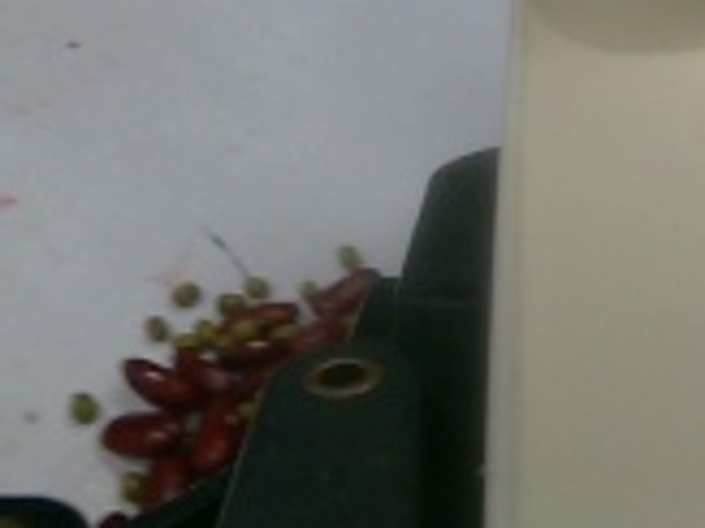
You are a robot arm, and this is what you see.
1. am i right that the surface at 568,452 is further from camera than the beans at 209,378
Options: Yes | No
No
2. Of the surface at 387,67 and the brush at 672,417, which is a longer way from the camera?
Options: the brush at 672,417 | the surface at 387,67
the surface at 387,67
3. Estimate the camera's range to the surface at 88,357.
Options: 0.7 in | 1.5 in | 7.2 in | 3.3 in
7.2 in
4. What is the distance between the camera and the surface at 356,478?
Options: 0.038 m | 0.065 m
0.065 m
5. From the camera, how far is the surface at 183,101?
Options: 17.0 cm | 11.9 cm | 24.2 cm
24.2 cm
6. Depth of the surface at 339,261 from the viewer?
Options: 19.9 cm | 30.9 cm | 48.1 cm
19.9 cm
